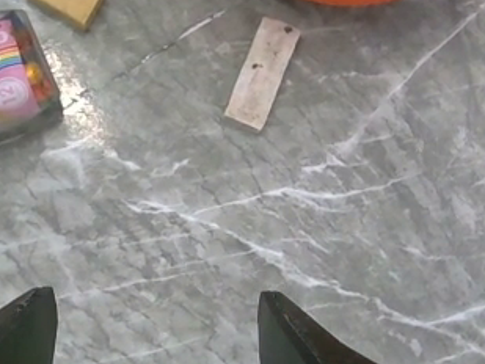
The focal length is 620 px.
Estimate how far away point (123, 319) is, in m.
0.300
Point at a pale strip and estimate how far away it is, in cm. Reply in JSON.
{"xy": [261, 74], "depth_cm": 29.9}
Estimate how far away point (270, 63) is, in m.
0.300
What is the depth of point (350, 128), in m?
0.317
